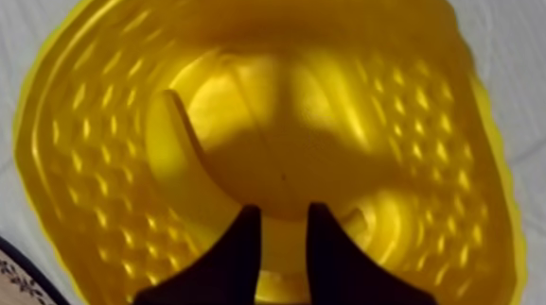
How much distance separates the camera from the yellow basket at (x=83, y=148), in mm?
169
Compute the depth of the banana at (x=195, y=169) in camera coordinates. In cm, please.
21.6
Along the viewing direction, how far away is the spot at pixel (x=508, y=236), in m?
0.126
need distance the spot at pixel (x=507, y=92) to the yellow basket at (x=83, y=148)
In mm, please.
268
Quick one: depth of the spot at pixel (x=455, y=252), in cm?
16.7
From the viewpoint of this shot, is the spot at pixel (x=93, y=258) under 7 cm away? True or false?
False
